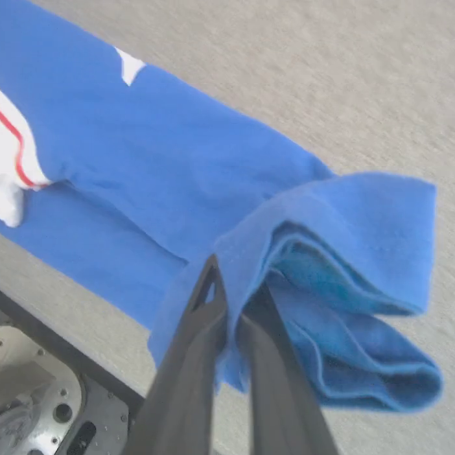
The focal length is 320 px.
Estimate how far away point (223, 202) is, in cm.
19.4
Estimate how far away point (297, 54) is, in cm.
20.8
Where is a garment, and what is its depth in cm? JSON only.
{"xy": [55, 120], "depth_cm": 20.9}
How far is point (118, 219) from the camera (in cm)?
21.6
